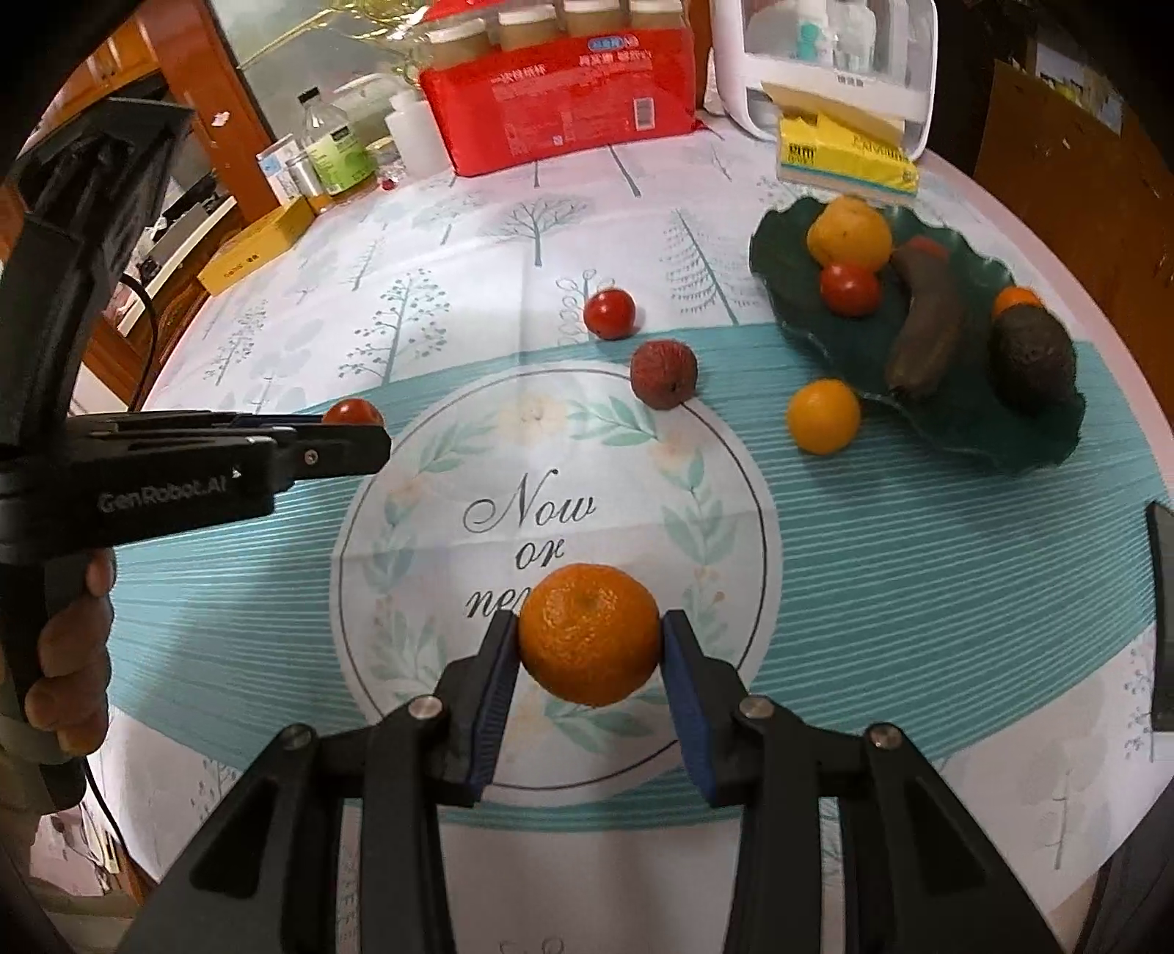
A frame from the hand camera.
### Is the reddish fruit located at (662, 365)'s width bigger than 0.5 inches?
yes

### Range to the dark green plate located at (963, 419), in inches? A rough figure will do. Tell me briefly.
Close to 6 inches.

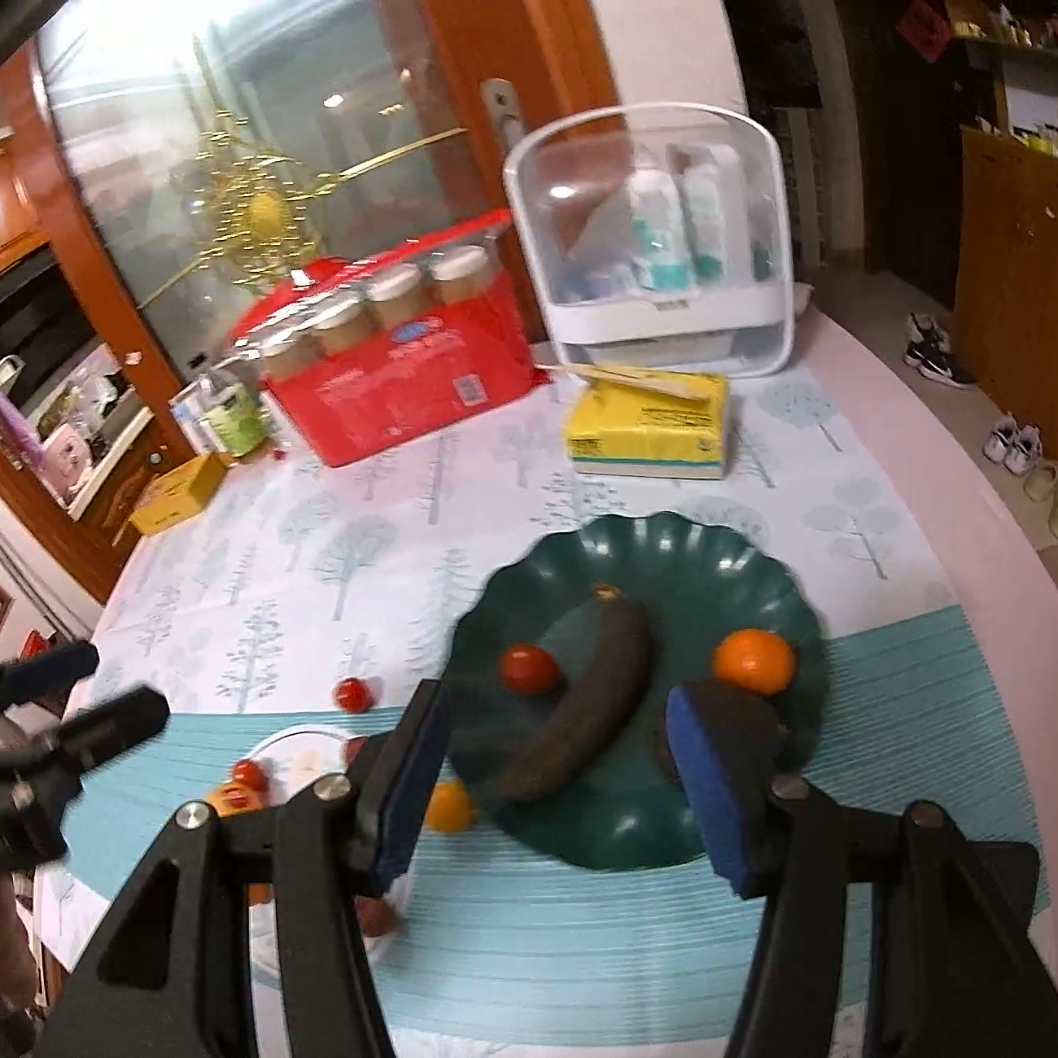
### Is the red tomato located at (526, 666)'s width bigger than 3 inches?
no

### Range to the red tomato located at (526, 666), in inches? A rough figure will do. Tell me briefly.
Close to 12 inches.

